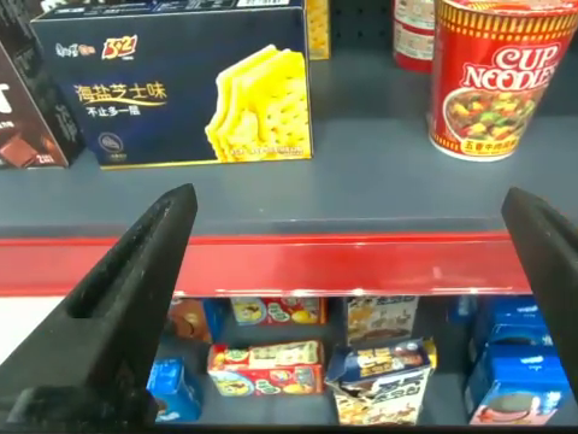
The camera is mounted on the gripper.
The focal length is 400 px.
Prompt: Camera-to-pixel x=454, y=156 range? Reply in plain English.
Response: 28.0 cm, roughly.

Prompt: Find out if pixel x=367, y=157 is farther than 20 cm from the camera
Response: Yep.

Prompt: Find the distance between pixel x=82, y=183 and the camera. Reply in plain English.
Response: 29.5 cm or so.

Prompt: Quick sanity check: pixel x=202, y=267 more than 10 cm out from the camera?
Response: Yep.

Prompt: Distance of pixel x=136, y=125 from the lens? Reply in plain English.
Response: Looks like 27.9 cm.

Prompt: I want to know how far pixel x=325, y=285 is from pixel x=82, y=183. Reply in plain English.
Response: roughly 19.1 cm

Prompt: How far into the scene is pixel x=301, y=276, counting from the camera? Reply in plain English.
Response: It's 24.5 cm away.

